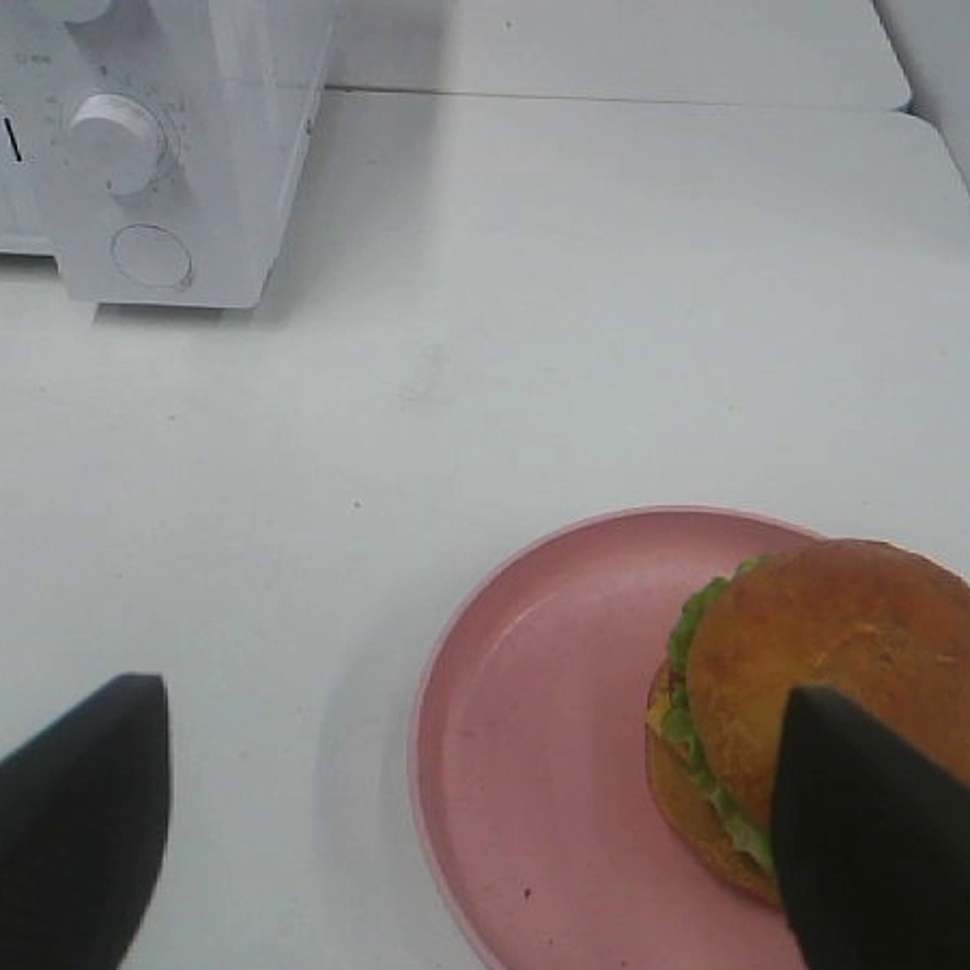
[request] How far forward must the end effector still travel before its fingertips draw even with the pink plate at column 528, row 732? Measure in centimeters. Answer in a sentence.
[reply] The gripper's remaining advance to be level with the pink plate at column 528, row 732 is 22.8 cm.
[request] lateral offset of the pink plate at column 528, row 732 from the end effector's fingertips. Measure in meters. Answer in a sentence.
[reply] Lining my fingers up with the pink plate at column 528, row 732 takes a sideways move of 0.020 m to the right.
